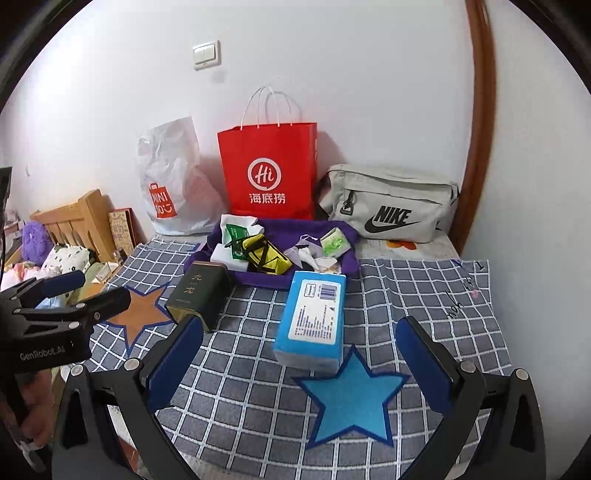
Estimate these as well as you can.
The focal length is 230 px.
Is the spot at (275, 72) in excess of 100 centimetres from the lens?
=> No
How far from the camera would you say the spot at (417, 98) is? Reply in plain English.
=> 46.0 centimetres or so.
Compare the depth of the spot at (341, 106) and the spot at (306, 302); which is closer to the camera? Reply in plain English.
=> The spot at (306, 302) is closest.
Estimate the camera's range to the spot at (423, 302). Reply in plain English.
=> 39.4 centimetres, roughly.
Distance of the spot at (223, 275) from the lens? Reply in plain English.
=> About 40.1 centimetres.
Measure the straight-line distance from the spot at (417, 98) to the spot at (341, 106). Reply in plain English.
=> Around 22.0 centimetres, point to point.
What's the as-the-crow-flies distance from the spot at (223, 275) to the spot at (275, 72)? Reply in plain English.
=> I'd say 53.6 centimetres.
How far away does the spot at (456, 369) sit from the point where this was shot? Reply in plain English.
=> That's 6.1 centimetres.
